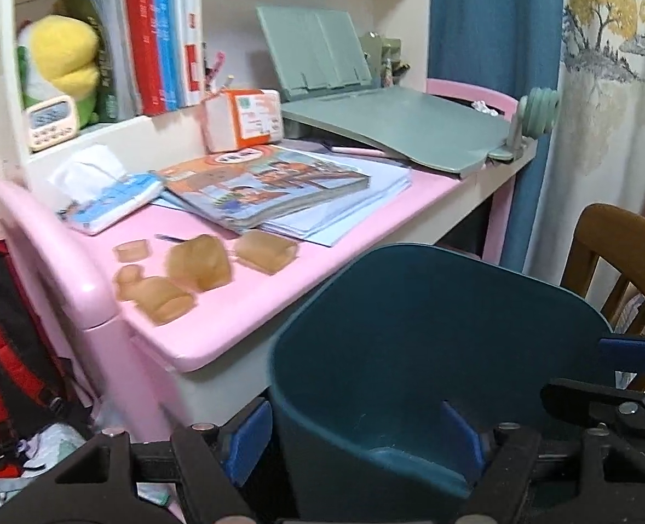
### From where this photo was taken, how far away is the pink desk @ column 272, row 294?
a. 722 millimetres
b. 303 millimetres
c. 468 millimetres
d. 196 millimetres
b. 303 millimetres

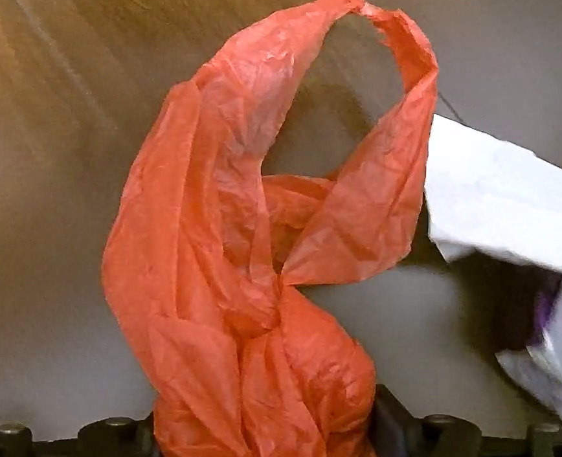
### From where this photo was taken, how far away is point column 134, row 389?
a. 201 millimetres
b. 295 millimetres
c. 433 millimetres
a. 201 millimetres

